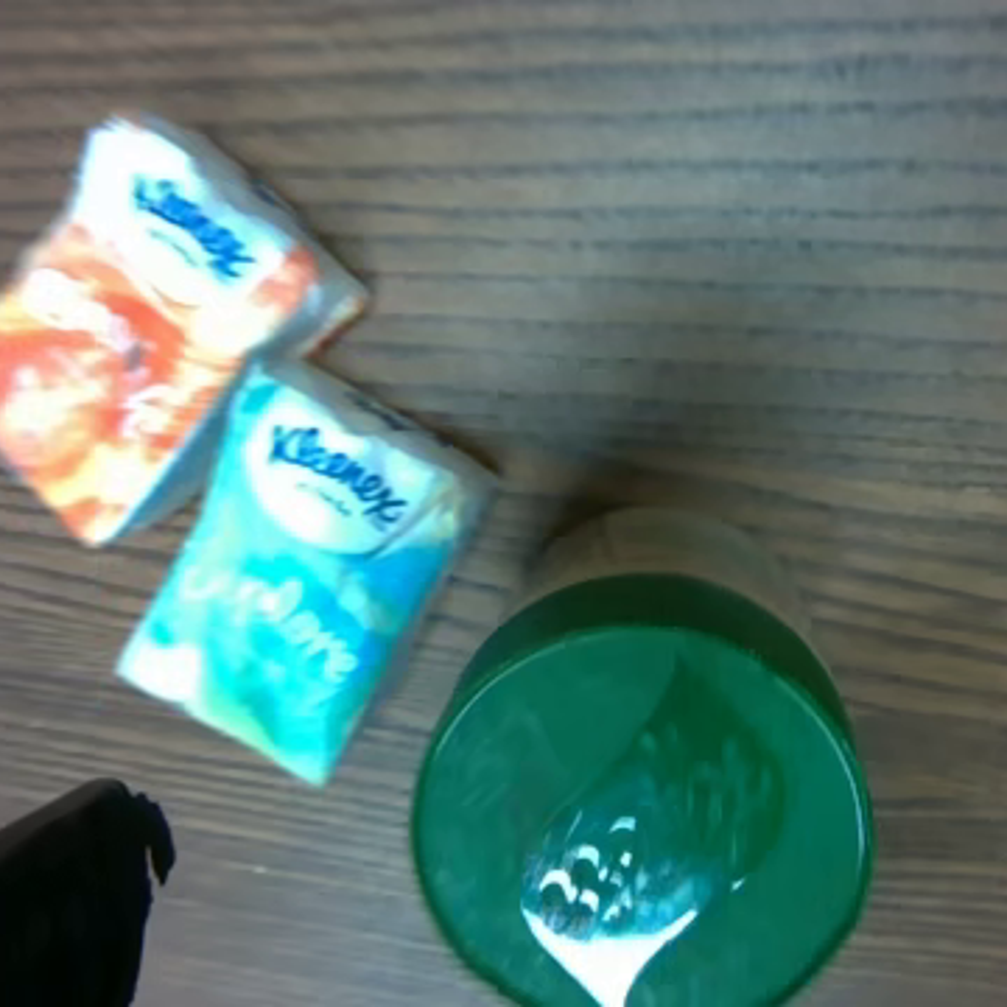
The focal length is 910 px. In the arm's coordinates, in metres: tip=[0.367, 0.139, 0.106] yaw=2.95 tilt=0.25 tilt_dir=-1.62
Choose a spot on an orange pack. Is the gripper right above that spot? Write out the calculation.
Orange pack: pixel (174, 283)
Where the gripper would land: (631, 723)
Error right in the image ≈ -0.088 m
Error up in the image ≈ 0.060 m
Image right, in the arm's axes = (cos(yaw), sin(yaw)) = (cos(2.95), sin(2.95)) = (-0.982, 0.190)
Image up, in the arm's axes = (-sin(yaw), cos(yaw)) = (-0.190, -0.982)
Move = error right × image right + error up × image up = -0.088 × (-0.982, 0.190) + 0.060 × (-0.190, -0.982) = (0.075, -0.076) m
New position = tip + move = (0.367, 0.139) + (0.075, -0.076) = (0.442, 0.063) m
Distance to move = √(0.075² + (-0.076)²) = 0.107 m
Lined up (within 0.02 m)? 0.107 ≥ 0.02, so no
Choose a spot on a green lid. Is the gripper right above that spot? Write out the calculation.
Green lid: pixel (647, 829)
Where the gripper would land: (631, 723)
Error right in the image ≈ 0.002 m
Error up in the image ≈ -0.015 m
Image right, in the arm's axes = (cos(yaw), sin(yaw)) = (cos(2.95), sin(2.95)) = (-0.982, 0.190)
Image up, in the arm's axes = (-sin(yaw), cos(yaw)) = (-0.190, -0.982)
Move = error right × image right + error up × image up = 0.002 × (-0.982, 0.190) + (-0.015) × (-0.190, -0.982) = (0.001, 0.015) m
New position = tip + move = (0.367, 0.139) + (0.001, 0.015) = (0.368, 0.154) m
Distance to move = √(0.001² + 0.015²) = 0.015 m
Lined up (within 0.02 m)? 0.015 < 0.02, so yes
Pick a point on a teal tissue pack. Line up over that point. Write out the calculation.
Teal tissue pack: pixel (342, 504)
Where the gripper would land: (631, 723)
Error right in the image ≈ -0.058 m
Error up in the image ≈ 0.018 m
Image right, in the arm's axes = (cos(yaw), sin(yaw)) = (cos(2.95), sin(2.95)) = (-0.982, 0.190)
Image up, in the arm's axes = (-sin(yaw), cos(yaw)) = (-0.190, -0.982)
Move = error right × image right + error up × image up = -0.058 × (-0.982, 0.190) + 0.018 × (-0.190, -0.982) = (0.054, -0.029) m
New position = tip + move = (0.367, 0.139) + (0.054, -0.029) = (0.421, 0.110) m
Distance to move = √(0.054² + (-0.029)²) = 0.061 m
Lined up already (within 0.02 m)? 0.061 ≥ 0.02, so no
